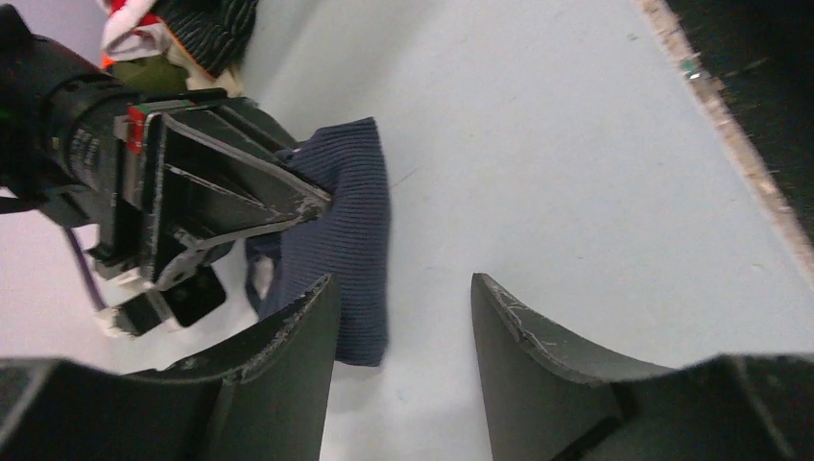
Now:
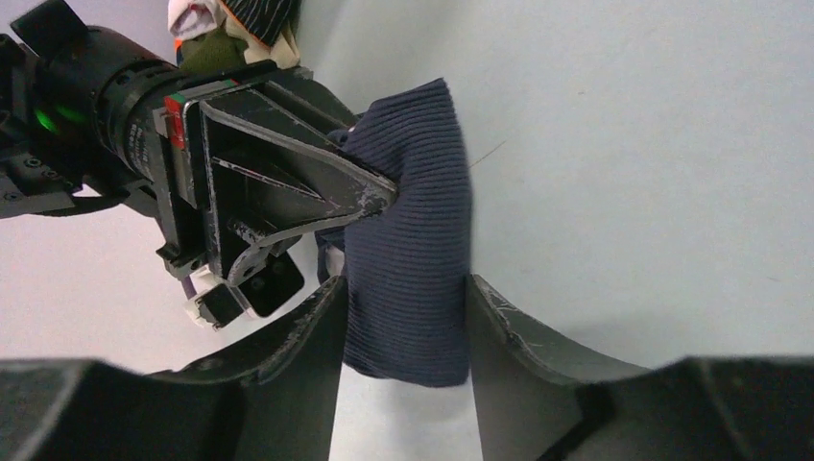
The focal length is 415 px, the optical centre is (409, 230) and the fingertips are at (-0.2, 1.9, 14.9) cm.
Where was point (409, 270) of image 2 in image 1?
[339, 267]
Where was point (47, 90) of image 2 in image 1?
out of view
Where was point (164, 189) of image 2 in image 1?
[109, 190]
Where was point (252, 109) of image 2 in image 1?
[209, 126]
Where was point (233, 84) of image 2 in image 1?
[191, 103]
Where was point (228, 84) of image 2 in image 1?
[186, 103]
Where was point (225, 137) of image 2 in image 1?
[180, 147]
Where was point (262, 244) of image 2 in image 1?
[200, 247]
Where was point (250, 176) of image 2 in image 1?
[198, 183]
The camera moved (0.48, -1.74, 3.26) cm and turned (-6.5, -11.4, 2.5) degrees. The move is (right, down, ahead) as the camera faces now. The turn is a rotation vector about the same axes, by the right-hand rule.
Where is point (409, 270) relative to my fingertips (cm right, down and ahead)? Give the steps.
Same point in image 1: (339, 267)
Lens distortion: small
Without the rotation = (339, 267) rotated by (6.5, 11.4, -2.5) degrees = (423, 221)
Parallax in y = 221 − 270 = -49 px
Pixels from centre = 221 − 230 = -9 px
Depth = (focal length × move down − pixels from centre × move ahead) ÷ parallax = (415 × (-1.74) − (-9) × 3.26) ÷ (-49) = (-722.1 − (-29.34)) ÷ (-49) = -692.76 ÷ (-49) = 14.1 cm
Right of the camera = (x − centre x) × depth ÷ focal length = (409 − 409) × 14.1 ÷ 415 = 0.0 cm
Down from the camera = (y − centre y) × depth ÷ focal length = (270 − 230) × 14.1 ÷ 415 = 1.4 cm
Offset = (right, down, depth) − fingertips = (0.0, 1.4, 14.1) − (-0.2, 1.9, 14.9) = (0.2, -0.5, -0.8) cm
Is that point where the fingertips would close? yes
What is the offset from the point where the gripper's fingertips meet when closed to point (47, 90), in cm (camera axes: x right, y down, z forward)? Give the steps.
Same point in image 1: out of view, so can't triangulate
Depth by eye ≈ 20.9 cm
Right of the camera ≈ -18.5 cm
Down from the camera ≈ -7.2 cm
Offset = (right, down, depth) − fingertips = (-18.5, -7.2, 20.9) − (-0.2, 1.9, 14.9) = (-18.3, -9.1, 6.0) cm
Is that point where the fingertips would close? no
